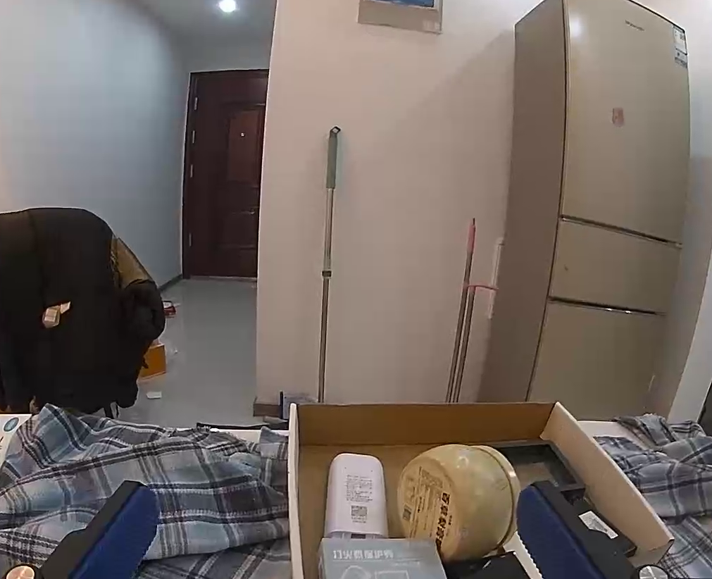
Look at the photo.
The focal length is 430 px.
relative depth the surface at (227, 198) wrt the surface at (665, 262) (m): 2.9
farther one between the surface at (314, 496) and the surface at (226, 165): surface at (226, 165)
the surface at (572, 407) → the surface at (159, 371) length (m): 1.9
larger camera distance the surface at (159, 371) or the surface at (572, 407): surface at (159, 371)
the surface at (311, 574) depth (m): 0.2
